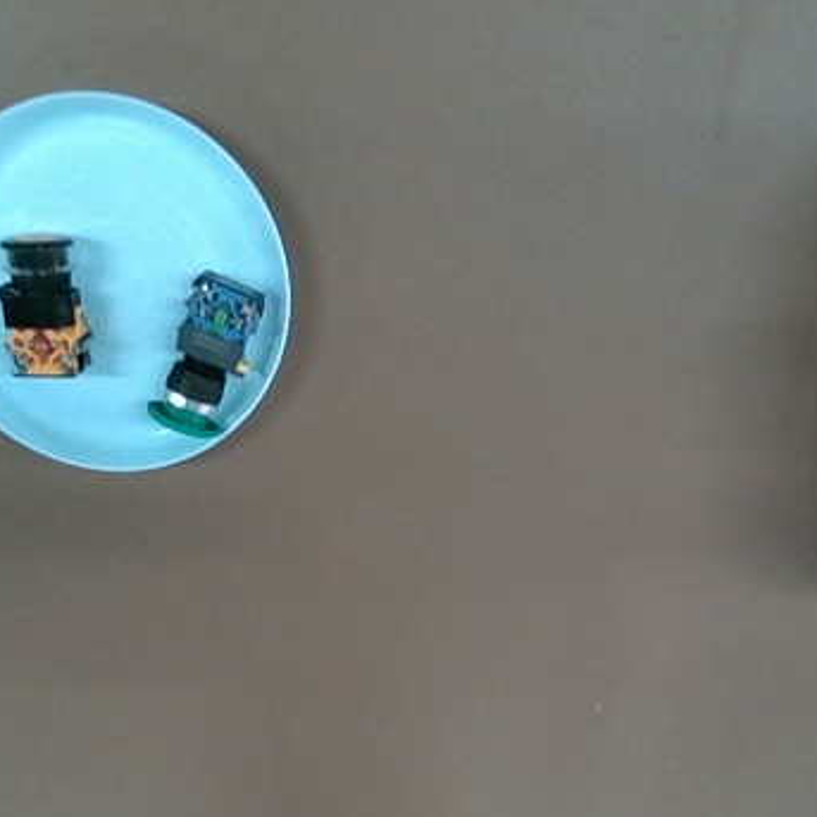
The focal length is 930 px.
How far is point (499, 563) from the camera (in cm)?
52.7
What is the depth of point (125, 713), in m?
0.56
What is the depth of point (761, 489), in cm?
51.0
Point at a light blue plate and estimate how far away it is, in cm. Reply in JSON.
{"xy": [110, 172], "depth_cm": 44.6}
